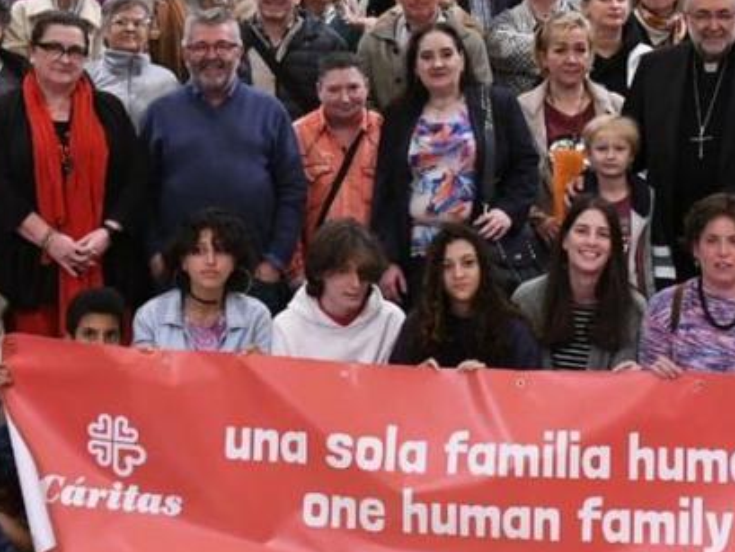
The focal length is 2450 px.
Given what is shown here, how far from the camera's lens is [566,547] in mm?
7599

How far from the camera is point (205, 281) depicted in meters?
7.95

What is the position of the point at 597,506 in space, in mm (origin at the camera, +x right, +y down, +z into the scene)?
(711, 711, 7601)

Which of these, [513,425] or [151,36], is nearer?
[513,425]

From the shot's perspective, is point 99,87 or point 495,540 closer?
point 495,540

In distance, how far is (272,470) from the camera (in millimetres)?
7711

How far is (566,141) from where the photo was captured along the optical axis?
8.89m

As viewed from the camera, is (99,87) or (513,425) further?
(99,87)

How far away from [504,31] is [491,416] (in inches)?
94.6

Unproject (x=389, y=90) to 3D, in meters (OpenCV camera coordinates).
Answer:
(0.08, -0.71, 9.38)

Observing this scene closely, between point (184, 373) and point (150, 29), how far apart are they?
2132 mm

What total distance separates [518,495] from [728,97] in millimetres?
1889

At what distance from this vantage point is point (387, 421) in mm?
7694

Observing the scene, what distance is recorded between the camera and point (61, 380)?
25.7 feet

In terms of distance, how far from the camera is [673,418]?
7602mm

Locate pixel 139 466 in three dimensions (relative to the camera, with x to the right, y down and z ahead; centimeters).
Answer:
(-72, 60, 777)

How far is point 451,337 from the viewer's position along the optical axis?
7875mm

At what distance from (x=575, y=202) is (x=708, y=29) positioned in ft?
3.69

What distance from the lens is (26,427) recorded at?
308 inches

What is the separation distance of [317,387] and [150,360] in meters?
0.54

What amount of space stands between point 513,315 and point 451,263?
27cm
